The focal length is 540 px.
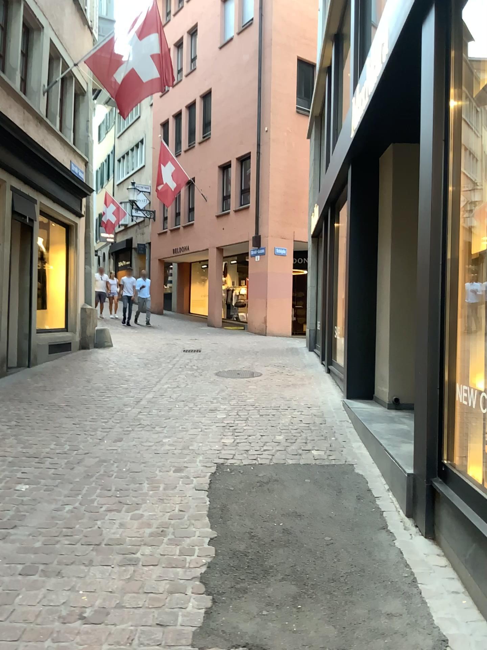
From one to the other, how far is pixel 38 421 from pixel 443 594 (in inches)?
151

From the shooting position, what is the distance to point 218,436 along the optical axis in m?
4.60

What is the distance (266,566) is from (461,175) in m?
2.16

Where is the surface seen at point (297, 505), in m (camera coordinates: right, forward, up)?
(0.32, 3.17, -1.10)

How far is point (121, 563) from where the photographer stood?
2494mm

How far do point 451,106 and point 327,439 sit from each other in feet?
9.05

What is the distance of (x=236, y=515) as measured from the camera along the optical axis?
304 centimetres

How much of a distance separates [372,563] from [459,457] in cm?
69

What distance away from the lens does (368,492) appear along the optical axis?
3.36 meters

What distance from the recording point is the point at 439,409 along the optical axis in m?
2.78

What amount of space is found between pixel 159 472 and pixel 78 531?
3.08 feet

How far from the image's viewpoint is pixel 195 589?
7.49ft

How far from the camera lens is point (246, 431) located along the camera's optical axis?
15.6 ft

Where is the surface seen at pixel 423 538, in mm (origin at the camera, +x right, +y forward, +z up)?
(910, 2711, -1106)

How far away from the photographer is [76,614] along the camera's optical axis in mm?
2119

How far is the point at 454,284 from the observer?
277 cm

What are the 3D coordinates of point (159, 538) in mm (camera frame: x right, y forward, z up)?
(-420, 2742, -1118)
